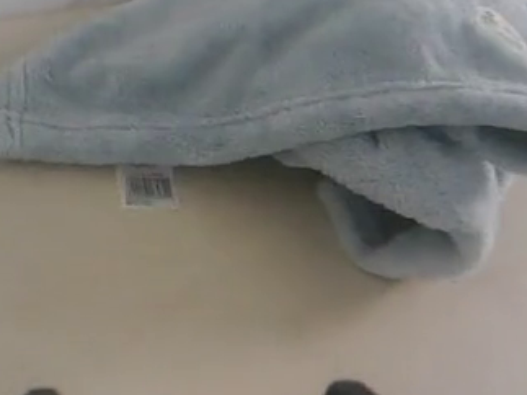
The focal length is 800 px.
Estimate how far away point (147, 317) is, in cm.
35.3
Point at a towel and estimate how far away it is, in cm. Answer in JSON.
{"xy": [296, 67], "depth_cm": 37.6}
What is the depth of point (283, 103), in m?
0.373
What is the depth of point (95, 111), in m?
0.396
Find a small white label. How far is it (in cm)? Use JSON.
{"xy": [149, 185], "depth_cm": 39.7}
